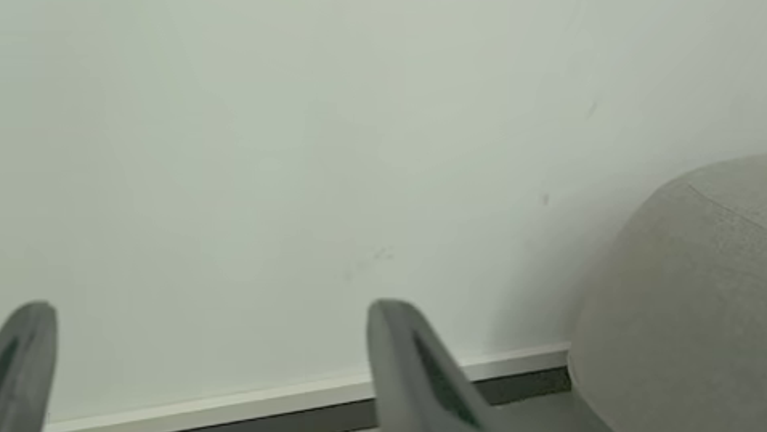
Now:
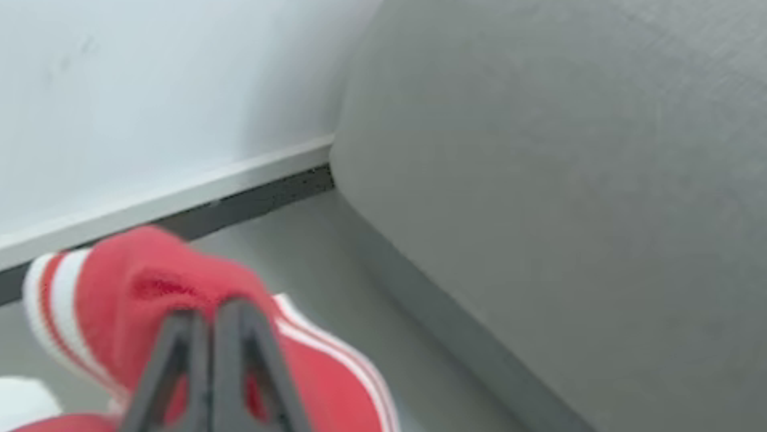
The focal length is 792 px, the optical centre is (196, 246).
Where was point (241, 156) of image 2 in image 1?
[489, 350]
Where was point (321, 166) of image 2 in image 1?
[559, 367]
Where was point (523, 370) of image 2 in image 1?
out of view
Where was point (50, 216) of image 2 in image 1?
[323, 378]
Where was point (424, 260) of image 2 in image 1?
out of view
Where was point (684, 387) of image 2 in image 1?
out of view
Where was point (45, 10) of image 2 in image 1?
[342, 224]
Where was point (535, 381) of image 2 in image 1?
out of view
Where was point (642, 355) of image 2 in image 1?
out of view
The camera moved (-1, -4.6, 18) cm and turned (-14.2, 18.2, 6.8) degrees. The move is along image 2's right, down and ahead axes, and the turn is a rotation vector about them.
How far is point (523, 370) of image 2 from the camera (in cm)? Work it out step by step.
Match in image 1: out of view, so can't triangulate
Depth by eye ≈ 52.9 cm
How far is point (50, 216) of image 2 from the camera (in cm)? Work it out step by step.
Match in image 1: (323, 378)
Lens distortion: small
Corrected for the turn = (323, 378) rotated by (14.2, -18.2, -6.8) degrees = (71, 178)
Shift in y = 178 - 216 = -38 px
Pixels from centre = 178 - 246 = -68 px
Depth = (focal length * move down - pixels from centre * move ahead) / shift = (792 * (-4.6) - (-68) * 18) / (-38) = (-3643.2 - (-1224)) / (-38) = -2419.2 / (-38) = 63.7 cm
